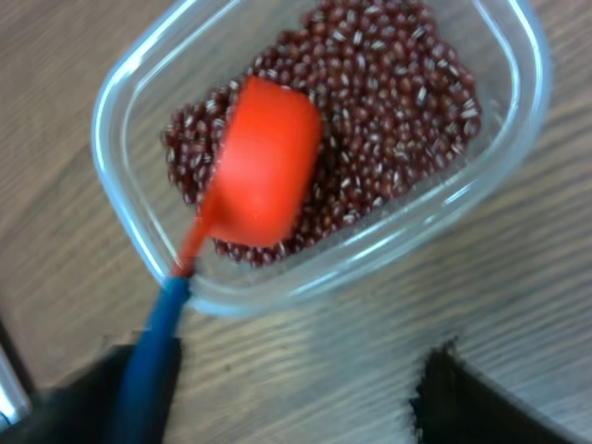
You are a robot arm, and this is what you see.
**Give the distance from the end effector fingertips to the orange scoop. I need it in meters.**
0.07 metres

